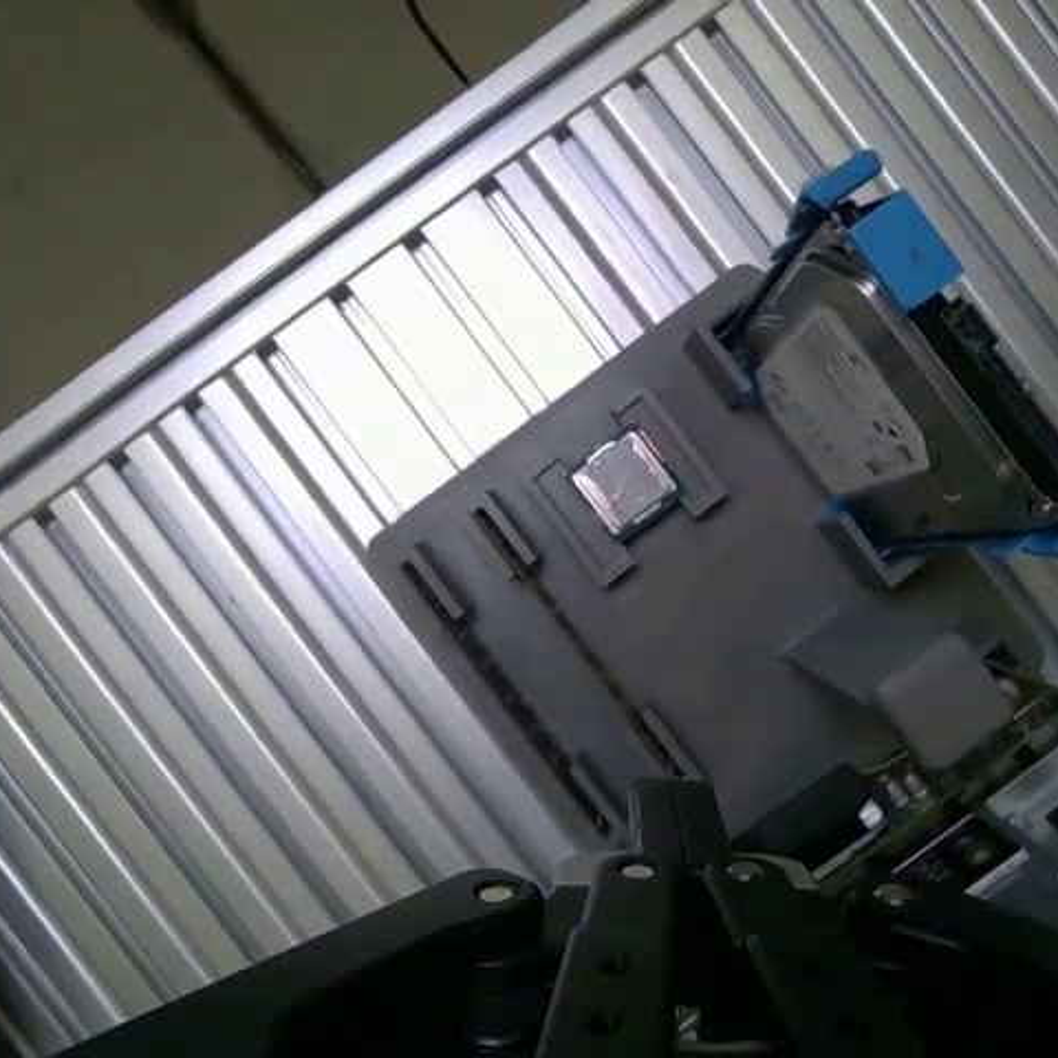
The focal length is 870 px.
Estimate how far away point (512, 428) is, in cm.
37.2
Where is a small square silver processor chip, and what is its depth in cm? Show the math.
Position in the image: (624, 483)
Endpoints: (591, 506), (660, 459)
Size in pixels = √((660 − 591)² + (506 − 459)²) = 83 px
Actual size ≈ 3.4 cm
Depth = focal length × actual size ÷ size in pixels = 870 × 3.4 ÷ 83 = 35.6 cm
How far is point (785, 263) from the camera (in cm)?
25.8
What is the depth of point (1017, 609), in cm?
37.3
